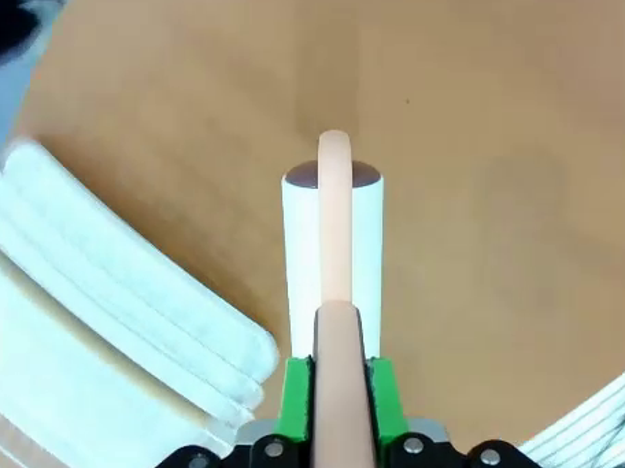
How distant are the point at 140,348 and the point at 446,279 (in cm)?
27.6

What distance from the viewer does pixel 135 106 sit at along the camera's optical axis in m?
0.384

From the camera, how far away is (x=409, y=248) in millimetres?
398

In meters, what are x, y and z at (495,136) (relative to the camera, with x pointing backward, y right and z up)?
(-0.344, 0.133, 0.073)

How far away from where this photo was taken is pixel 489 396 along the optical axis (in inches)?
18.00

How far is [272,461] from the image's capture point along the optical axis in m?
0.097

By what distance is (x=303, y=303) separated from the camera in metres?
0.199

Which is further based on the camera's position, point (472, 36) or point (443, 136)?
point (443, 136)

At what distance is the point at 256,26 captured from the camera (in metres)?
0.339

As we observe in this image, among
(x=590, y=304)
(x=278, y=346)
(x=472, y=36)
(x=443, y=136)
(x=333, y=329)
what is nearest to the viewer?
(x=333, y=329)

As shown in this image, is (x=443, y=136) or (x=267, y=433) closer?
(x=267, y=433)

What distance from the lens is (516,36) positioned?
308 mm

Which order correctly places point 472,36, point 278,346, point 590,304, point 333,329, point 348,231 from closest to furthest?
1. point 333,329
2. point 348,231
3. point 472,36
4. point 590,304
5. point 278,346

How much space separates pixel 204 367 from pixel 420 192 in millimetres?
239

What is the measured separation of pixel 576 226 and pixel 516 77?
0.435 feet

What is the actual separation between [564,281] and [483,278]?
7.3 cm

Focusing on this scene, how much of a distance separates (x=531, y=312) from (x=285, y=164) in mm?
247

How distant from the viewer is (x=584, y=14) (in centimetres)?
28.9

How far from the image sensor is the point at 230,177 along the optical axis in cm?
39.9

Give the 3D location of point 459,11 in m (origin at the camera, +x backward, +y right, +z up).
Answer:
(-0.308, 0.098, 0.155)

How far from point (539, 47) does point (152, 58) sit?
0.290 m

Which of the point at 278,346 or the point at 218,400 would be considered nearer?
the point at 218,400

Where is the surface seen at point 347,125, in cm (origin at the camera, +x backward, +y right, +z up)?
(-36.2, 2.5, 8.1)
